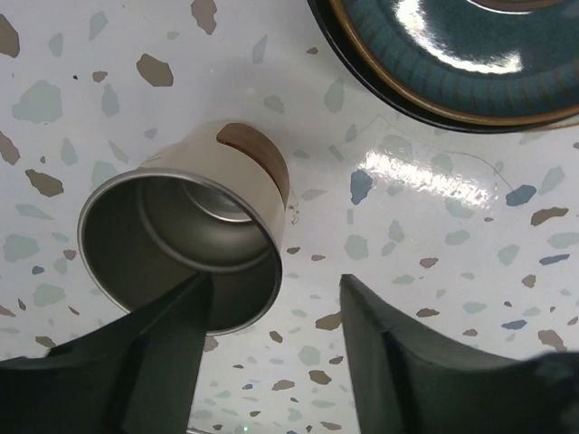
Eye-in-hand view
Measured at the fingertips, my distance to the cup is 3.5 inches.
To center on the teal plate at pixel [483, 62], the arm must translate right.
Along where the gripper points, the separation between its tips and the teal plate is 1.5 inches.
